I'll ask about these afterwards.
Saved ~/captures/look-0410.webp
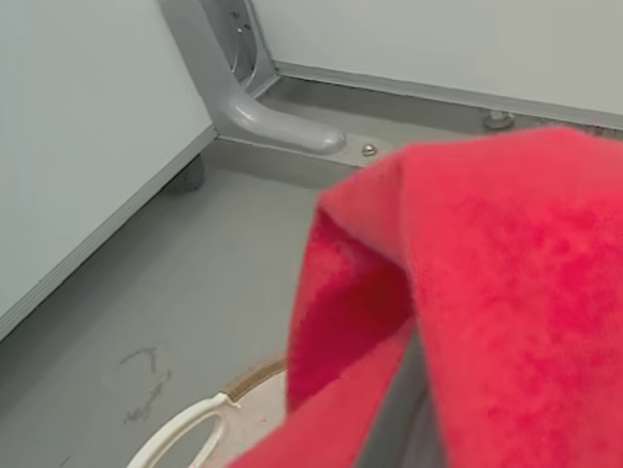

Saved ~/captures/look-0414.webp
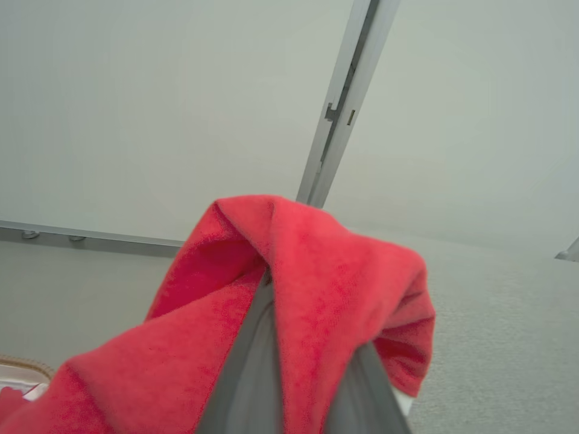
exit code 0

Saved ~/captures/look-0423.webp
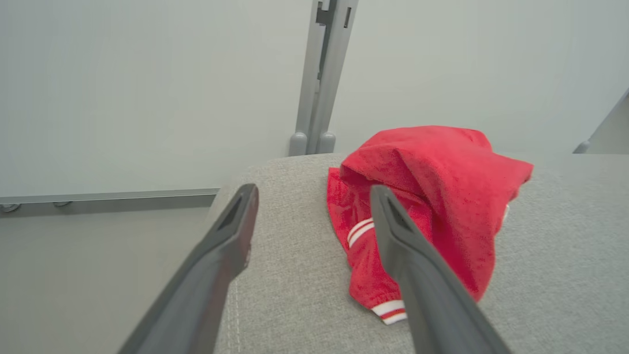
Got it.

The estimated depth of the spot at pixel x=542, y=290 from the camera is 23.1 centimetres.
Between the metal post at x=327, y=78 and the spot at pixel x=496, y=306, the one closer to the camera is the spot at pixel x=496, y=306.
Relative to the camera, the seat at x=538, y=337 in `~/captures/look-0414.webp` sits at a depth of 34.5 centimetres.
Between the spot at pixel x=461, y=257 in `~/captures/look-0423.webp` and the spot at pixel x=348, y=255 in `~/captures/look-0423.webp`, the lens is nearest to the spot at pixel x=461, y=257 in `~/captures/look-0423.webp`.
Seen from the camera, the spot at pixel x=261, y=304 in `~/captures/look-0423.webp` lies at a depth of 21.6 centimetres.
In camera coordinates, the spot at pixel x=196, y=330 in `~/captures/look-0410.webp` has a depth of 73.3 centimetres.
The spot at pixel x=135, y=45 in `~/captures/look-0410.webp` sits 71.2 centimetres from the camera.
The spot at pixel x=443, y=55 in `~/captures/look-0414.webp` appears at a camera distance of 59.1 centimetres.
